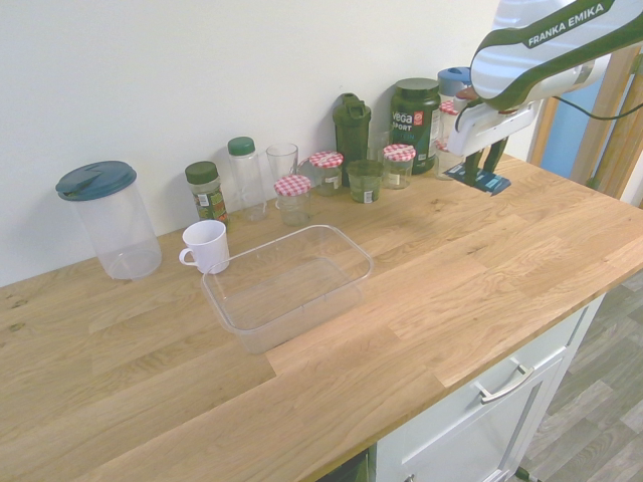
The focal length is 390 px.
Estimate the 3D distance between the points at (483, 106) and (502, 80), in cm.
16.5
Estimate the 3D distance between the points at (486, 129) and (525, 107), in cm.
9.7
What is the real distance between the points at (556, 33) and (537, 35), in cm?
2.2
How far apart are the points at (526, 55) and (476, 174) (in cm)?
31.3
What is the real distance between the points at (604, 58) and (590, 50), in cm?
13.8
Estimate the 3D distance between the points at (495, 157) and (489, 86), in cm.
27.5
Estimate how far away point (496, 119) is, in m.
0.661
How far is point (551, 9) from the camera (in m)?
0.510
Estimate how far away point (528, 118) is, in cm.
70.9
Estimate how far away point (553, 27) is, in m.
0.413
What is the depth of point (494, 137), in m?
0.684
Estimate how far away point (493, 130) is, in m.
0.669
